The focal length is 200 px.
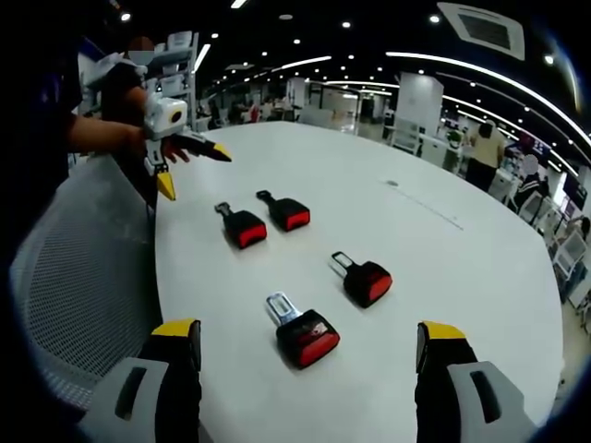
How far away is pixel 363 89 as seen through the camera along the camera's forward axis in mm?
4727

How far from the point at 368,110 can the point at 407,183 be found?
5.570 metres

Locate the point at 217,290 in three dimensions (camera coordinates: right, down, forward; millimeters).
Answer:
(-110, 79, 228)

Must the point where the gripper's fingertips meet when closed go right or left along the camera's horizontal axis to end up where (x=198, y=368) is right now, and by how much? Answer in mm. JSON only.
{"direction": "left", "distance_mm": 54}

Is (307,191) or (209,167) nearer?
(307,191)

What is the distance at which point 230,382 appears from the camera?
139 mm

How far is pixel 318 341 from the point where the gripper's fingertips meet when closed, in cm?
5.3

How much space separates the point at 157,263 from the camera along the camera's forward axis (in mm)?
252

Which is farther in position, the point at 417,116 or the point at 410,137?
the point at 417,116

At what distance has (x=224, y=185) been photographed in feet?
1.567

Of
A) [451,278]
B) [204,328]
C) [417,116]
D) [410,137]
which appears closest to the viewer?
[204,328]

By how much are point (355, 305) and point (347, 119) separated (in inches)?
226.70

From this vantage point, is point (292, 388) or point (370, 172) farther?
point (370, 172)

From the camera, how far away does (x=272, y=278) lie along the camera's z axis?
0.252 metres

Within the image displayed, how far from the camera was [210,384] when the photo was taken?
132 millimetres

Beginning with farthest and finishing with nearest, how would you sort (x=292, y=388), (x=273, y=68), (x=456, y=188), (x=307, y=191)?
(x=273, y=68) > (x=456, y=188) > (x=307, y=191) > (x=292, y=388)

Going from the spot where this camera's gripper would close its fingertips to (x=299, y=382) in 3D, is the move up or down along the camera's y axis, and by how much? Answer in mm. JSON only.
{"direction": "down", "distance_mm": 86}

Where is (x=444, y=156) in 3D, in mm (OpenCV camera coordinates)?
(1914, -981, 2002)

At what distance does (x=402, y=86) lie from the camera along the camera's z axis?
3.650 m

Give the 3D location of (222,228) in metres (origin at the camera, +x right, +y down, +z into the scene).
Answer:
(-0.144, -0.001, 0.331)

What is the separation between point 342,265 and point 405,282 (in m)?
0.100

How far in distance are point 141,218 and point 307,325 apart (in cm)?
39.9

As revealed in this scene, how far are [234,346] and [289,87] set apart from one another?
642.4 centimetres

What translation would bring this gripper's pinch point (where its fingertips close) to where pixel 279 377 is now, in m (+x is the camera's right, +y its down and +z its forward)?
(-0.026, 0.083, 0.024)

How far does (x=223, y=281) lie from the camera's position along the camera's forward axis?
240 millimetres

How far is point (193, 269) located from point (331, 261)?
0.667 ft

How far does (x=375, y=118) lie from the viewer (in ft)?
15.161
